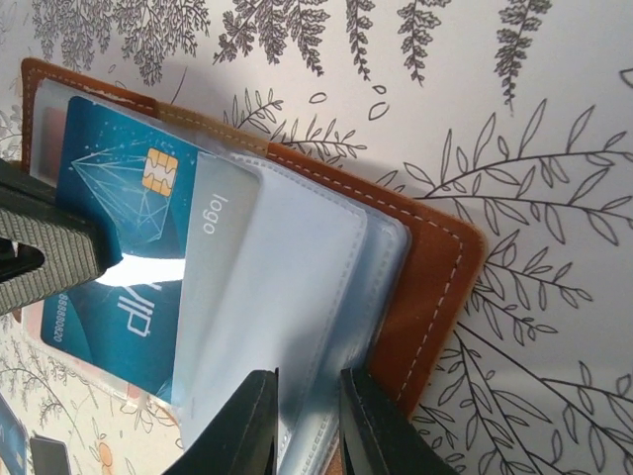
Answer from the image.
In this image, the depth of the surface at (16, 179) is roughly 0.121 meters.
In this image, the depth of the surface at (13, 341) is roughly 0.266 meters.
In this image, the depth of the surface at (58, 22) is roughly 0.184 meters.
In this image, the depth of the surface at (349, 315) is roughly 0.089 meters.
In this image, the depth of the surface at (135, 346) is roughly 0.125 meters.
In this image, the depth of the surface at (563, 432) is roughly 0.073 meters.
